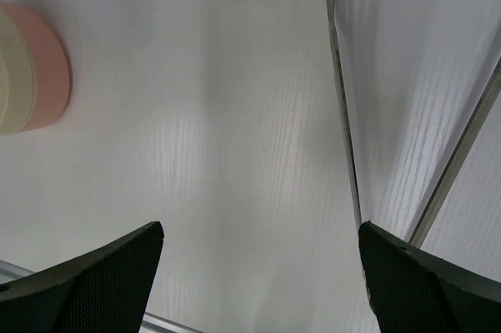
### Determine whether the ribbed cream lid is positioned to the right of the gripper in the frame.
A) No
B) Yes
A

### How far must the jaws travel forward to reach the level of the ribbed cream lid?
A) 55.7 centimetres
B) 15.1 centimetres
C) 29.0 centimetres
D) 106.9 centimetres
B

### Is the separation between the pink-and-cream bowl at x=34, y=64 and the tool tip below 13 centimetres?
A) Yes
B) No
B

